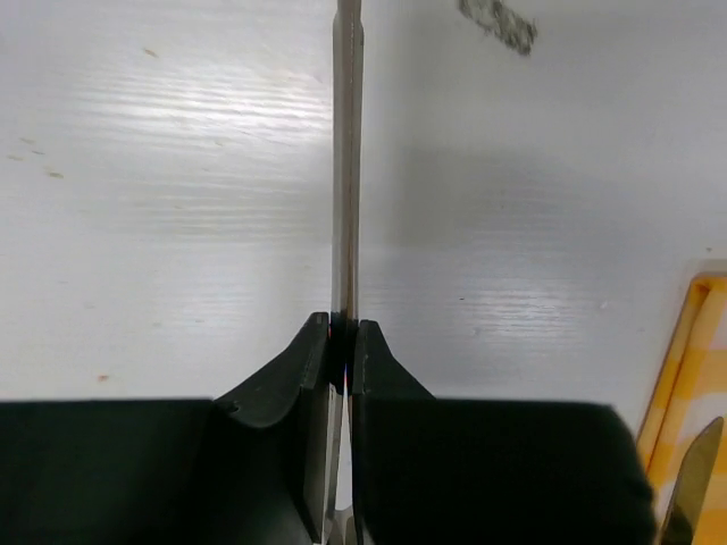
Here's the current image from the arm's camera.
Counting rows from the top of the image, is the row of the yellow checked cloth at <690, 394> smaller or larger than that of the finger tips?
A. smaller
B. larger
B
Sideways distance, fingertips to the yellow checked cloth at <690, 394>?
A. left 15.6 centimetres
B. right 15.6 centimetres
B
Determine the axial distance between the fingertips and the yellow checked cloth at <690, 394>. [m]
0.006 metres
